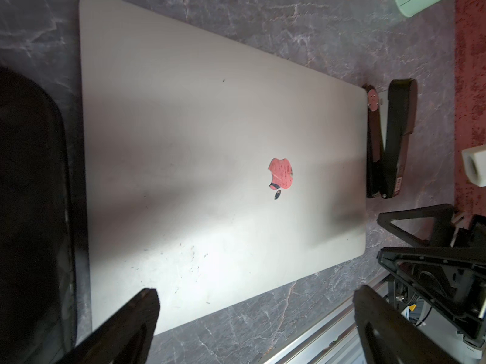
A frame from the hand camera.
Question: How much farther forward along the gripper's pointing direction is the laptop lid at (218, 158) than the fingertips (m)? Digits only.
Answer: 0.096

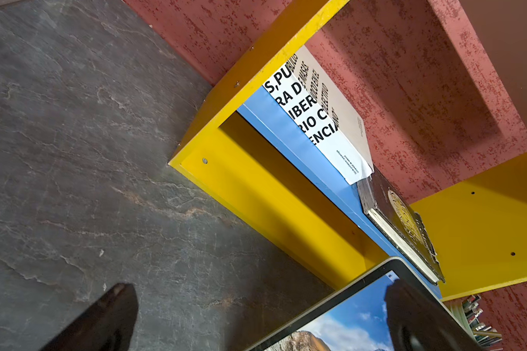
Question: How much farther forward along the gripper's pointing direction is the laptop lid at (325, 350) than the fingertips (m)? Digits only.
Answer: 0.085

